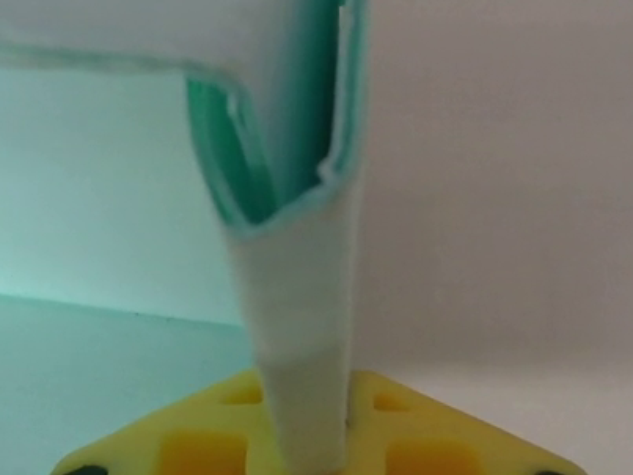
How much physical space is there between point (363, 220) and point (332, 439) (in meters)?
0.069

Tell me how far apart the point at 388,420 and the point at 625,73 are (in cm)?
9.4

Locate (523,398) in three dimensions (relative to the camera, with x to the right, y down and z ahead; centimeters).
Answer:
(4.2, 3.3, 13.0)

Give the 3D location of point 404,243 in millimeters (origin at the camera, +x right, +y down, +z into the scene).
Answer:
(18, 1, 131)

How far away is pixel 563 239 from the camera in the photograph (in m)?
0.128

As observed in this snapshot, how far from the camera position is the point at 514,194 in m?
0.129

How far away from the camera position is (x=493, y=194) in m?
0.129

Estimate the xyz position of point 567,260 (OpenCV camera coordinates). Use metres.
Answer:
(0.052, 0.005, 0.128)

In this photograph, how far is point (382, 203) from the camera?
131 millimetres

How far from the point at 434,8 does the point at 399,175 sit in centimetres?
3.7

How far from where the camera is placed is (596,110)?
0.127m

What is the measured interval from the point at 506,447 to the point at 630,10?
10.1 centimetres

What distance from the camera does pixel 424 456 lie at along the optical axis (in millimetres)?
74

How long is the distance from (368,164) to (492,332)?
0.142ft

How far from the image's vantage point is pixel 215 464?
75 mm

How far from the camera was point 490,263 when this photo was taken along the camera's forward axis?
0.425ft

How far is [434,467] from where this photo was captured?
0.075 m
